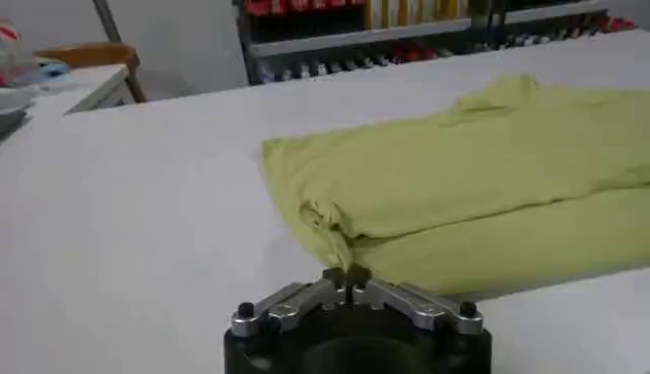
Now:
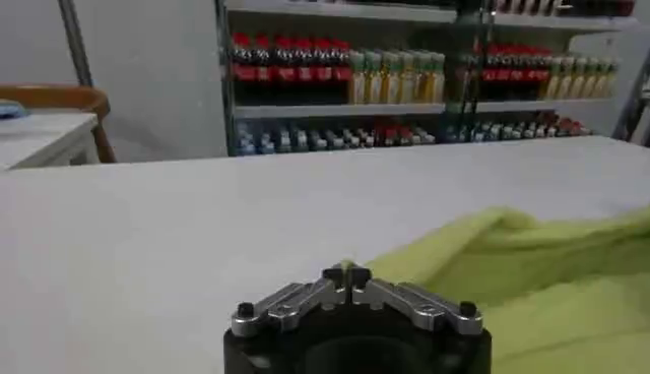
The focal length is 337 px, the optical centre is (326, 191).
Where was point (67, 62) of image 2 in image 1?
[95, 19]
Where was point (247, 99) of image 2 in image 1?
[263, 34]
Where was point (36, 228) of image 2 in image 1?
[92, 153]
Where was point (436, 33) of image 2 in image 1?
out of view
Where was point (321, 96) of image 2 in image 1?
[337, 24]
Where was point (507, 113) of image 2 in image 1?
[543, 21]
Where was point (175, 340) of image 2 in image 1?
[197, 215]
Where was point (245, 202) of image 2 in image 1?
[254, 122]
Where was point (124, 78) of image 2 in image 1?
[148, 29]
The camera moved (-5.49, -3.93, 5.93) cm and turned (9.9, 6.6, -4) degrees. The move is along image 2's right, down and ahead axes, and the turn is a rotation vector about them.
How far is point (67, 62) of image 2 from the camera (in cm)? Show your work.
Match in image 1: (95, 19)
Lens distortion: small
Corrected for the turn = (95, 19) rotated by (-9.9, -6.6, 4) degrees = (65, 59)
Parallax in y = 59 - 62 = -3 px, too small to triangulate
Estimated depth ≈ 150.1 cm
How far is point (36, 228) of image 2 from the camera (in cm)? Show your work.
Match in image 1: (92, 153)
Lens distortion: small
Corrected for the turn = (92, 153) rotated by (-9.9, -6.6, 4) degrees = (33, 192)
Parallax in y = 192 - 228 = -36 px
Pixels from centre = 192 - 191 = 1 px
Depth = (focal length * move down - pixels from centre * move ahead) / parallax = (337 * (-3.93) - 1 * 5.93) / (-36) = (-1324.41 - 5.93) / (-36) = -1330.34 / (-36) = 37.0 cm
